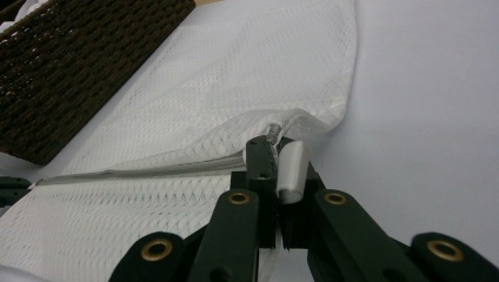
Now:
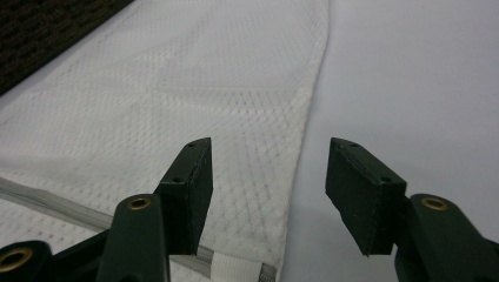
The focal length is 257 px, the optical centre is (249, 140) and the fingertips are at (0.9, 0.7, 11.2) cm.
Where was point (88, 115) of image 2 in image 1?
[151, 140]
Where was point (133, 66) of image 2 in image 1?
[182, 93]
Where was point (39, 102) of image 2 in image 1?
[111, 133]
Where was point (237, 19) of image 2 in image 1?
[268, 37]
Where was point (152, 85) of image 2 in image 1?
[201, 108]
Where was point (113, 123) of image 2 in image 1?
[173, 146]
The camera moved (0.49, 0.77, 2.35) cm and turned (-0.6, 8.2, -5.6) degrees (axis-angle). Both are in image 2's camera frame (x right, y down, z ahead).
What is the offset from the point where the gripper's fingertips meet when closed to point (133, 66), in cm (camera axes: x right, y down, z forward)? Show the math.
Same point in image 1: (182, 93)
Lens distortion: small, but the parallax is too slight for a reliable depth
Depth ≈ 25.9 cm
Right of the camera = (x − centre x) × depth / focal length = (133 − 249) × 25.9 / 257 = -11.7 cm
Down from the camera = (y − centre y) × depth / focal length = (66 − 140) × 25.9 / 257 = -7.5 cm
From the fingertips = (right, down, depth) − fingertips = (-11.7, -7.5, 25.9) − (0.9, 0.7, 11.2) = (-12.6, -8.2, 14.7) cm
Between the fingers? no
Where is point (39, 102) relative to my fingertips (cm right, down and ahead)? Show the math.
Same point in image 1: (111, 133)
Lens distortion: small
Without the rotation = (111, 133) rotated by (0.6, -8.2, 5.6) degrees = (61, 113)
Shift in x = 61 − 39 = 22 px
Pixels from centre = 61 − 249 = -188 px
Depth = (focal length × move right − pixels from centre × move ahead) / shift = (257 × 0.49 − (-188) × 2.35) / 22 = (125.93 − (-441.8)) / 22 = 567.73 / 22 = 25.8 cm
Right of the camera ≈ -21.3 cm
Down from the camera ≈ -3.9 cm
From the fingertips = (right, down, depth) − fingertips = (-21.3, -3.9, 25.8) − (0.9, 0.7, 11.2) = (-22.2, -4.6, 14.6) cm
Between the fingers? no
